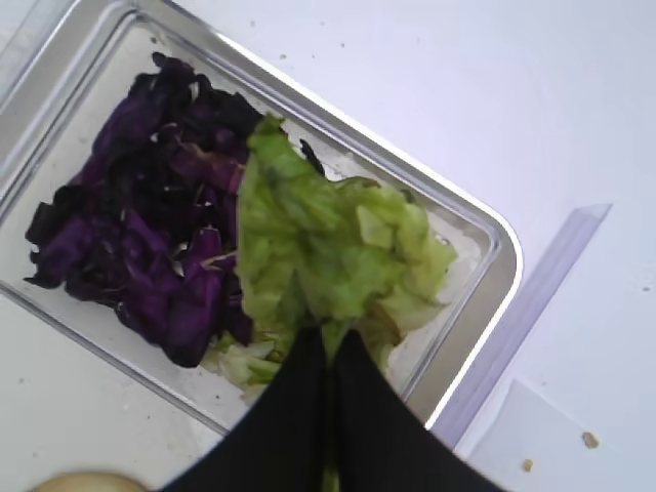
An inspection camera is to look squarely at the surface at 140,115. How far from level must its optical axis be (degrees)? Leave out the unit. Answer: 83
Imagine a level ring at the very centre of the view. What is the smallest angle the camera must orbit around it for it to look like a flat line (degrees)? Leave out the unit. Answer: 88
